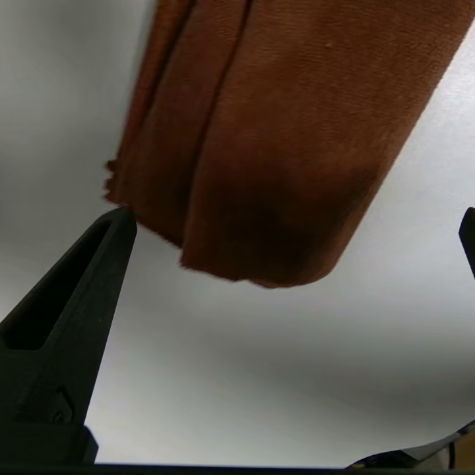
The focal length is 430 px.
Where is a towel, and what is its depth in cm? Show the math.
Position in the image: (282, 132)
Edge pixels: (139, 74), (398, 153)
Span in pixels = √((398 − 139)² + (153 − 74)²) = 271 px
Real span ≈ 10.4 cm
Distance = focal length × real span / span in pixels = 430 × 10.4 / 271 = 16.5 cm
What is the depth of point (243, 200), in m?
0.163
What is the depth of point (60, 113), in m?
0.187
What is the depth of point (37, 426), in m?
0.064
